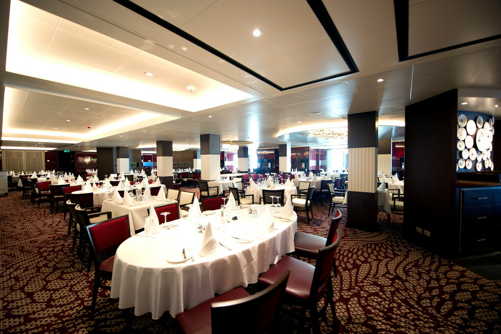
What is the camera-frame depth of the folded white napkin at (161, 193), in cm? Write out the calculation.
Opposite edges: (161, 184), (161, 200)
True size across the line of sight ≈ 30.2 cm
Size in the image = 200 - 184 = 16 px
Focal length ≈ 190 px
Depth = focal length × true size / size in the image = 190 × 30.2 / 16 = 358.6 cm
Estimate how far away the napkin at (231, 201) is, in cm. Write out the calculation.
Opposite edges: (230, 192), (230, 211)
True size across the line of sight ≈ 26.4 cm
Size in the image = 211 - 192 = 19 px
Depth = focal length × true size / size in the image = 190 × 26.4 / 19 = 264.0 cm
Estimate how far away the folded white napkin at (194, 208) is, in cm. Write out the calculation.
Opposite edges: (196, 196), (194, 219)
True size across the line of sight ≈ 29.3 cm
Size in the image = √((196 - 194)² + (219 - 196)²) = 23 px
Depth = focal length × true size / size in the image = 190 × 29.3 / 23 = 242.0 cm
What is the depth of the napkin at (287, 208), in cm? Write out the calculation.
Opposite edges: (288, 198), (288, 217)
True size across the line of sight ≈ 25.1 cm
Size in the image = 217 - 198 = 19 px
Depth = focal length × true size / size in the image = 190 × 25.1 / 19 = 251.0 cm
